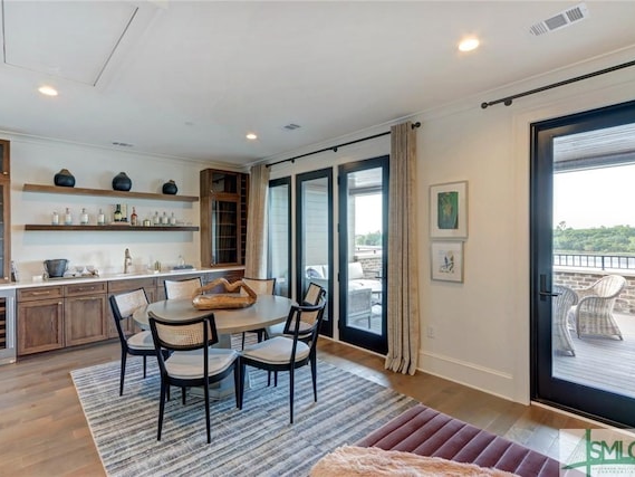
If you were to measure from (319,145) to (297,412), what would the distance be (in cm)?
338

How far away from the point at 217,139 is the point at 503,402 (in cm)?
433

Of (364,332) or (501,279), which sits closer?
(501,279)

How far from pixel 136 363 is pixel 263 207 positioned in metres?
2.87

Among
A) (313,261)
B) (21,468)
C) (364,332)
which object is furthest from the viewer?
(313,261)

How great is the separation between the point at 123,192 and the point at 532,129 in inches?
201

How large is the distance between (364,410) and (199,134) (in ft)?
12.0

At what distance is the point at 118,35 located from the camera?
6.98ft

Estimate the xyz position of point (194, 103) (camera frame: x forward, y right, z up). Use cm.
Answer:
(326, -119, 131)

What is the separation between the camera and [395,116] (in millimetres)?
3685

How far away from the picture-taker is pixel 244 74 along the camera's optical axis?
2.68 m

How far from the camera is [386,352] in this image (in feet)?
12.9

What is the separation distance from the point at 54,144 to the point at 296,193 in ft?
11.0

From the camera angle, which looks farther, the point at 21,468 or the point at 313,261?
the point at 313,261

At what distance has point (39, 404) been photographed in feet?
9.47

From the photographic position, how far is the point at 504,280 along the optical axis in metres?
3.00

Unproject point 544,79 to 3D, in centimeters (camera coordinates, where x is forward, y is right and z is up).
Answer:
(274, 184, 129)

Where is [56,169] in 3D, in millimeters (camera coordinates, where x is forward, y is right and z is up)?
(4599, -3566, 946)

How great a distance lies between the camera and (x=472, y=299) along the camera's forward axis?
127 inches

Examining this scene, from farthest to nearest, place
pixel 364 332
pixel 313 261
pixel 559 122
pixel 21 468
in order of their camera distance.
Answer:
pixel 313 261
pixel 364 332
pixel 559 122
pixel 21 468

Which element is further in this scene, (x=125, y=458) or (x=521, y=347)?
(x=521, y=347)

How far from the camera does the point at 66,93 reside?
299cm

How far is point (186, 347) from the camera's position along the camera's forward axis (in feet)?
7.68
